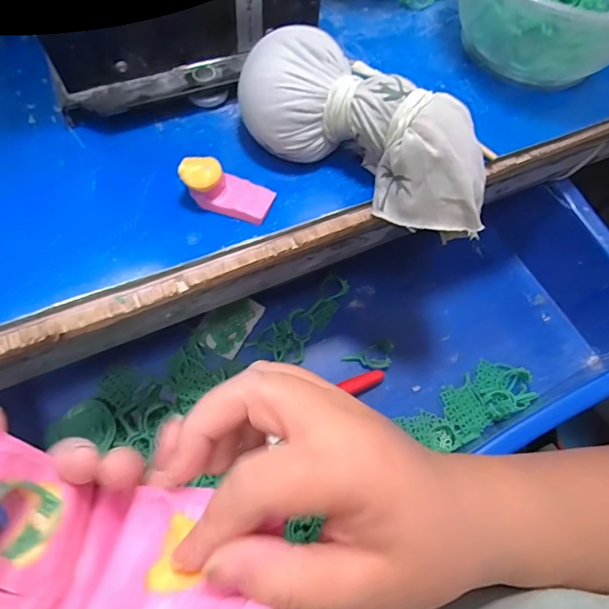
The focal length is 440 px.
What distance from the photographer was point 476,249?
38.4 centimetres

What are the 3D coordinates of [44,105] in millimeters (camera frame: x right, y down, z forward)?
(-150, -115, 252)

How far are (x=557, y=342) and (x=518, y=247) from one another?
0.09 m

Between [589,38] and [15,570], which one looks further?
[589,38]

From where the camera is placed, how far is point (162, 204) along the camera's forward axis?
22.9 centimetres

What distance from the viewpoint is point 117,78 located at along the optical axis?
0.24 metres

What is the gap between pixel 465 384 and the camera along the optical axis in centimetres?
34.1

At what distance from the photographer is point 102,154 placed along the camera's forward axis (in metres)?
0.24

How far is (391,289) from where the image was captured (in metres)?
0.36

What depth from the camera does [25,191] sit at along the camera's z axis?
0.749 ft

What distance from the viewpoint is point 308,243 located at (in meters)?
0.23

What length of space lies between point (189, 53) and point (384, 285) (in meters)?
0.22

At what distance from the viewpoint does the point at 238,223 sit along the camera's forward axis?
0.23m

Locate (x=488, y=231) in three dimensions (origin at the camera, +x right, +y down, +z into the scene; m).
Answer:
(0.164, -0.066, 0.391)

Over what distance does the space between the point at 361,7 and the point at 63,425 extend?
351mm

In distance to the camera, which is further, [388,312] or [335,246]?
[388,312]

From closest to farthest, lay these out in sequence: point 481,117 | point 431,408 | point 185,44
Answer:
1. point 185,44
2. point 481,117
3. point 431,408

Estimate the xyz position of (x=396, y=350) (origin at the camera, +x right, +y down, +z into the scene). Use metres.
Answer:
(0.074, 0.037, 0.348)

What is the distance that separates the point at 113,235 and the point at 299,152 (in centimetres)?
10.5

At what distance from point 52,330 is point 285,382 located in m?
0.12

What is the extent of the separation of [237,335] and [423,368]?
0.15 metres

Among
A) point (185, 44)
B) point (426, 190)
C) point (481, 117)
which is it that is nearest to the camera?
point (426, 190)

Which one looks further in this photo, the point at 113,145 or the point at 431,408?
the point at 431,408
